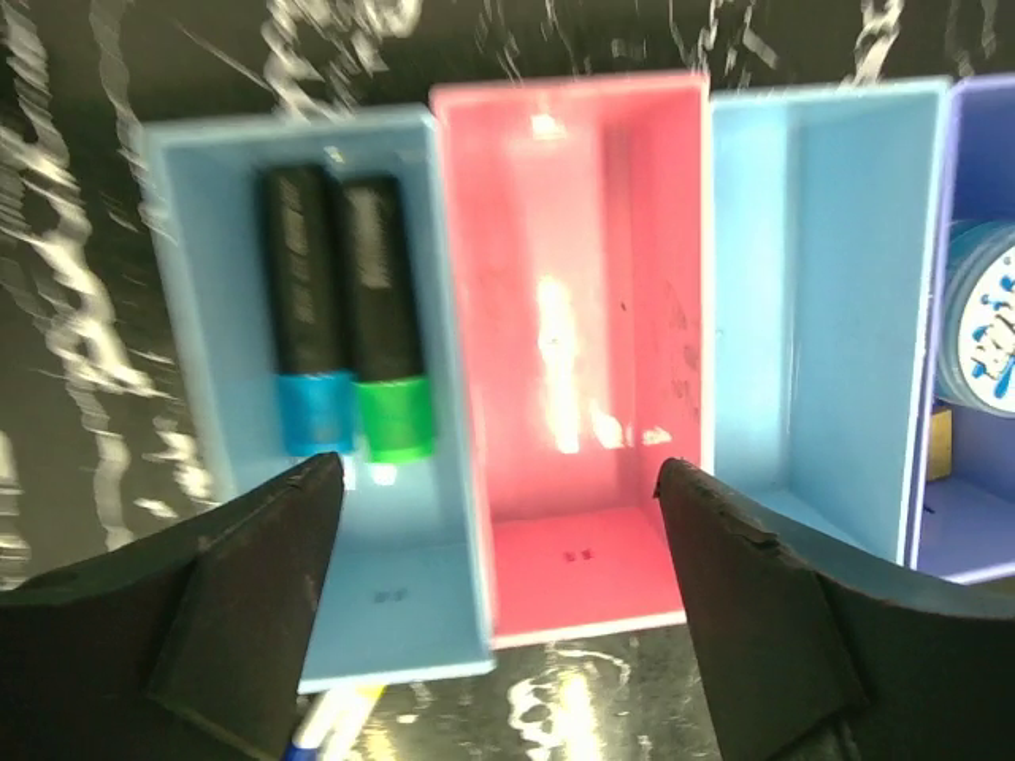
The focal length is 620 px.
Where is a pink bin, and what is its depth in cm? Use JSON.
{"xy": [579, 213], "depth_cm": 23.7}
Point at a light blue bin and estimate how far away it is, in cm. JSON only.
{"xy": [827, 170], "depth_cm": 23.0}
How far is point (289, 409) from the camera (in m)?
0.23
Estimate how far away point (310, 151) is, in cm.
19.2
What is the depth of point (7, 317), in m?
0.22
